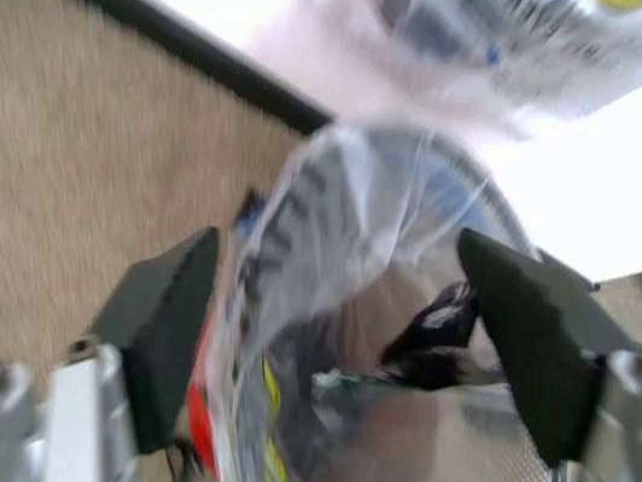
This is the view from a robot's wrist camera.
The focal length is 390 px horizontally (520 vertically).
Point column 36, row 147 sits 0.379 metres from the camera.
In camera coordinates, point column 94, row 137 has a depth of 0.408 metres.
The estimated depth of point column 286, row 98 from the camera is 0.488 metres.
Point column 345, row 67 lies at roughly 0.435 metres from the camera.
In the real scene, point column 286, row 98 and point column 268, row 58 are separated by 0.052 metres, point to point.
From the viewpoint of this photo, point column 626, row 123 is 0.433 metres away.
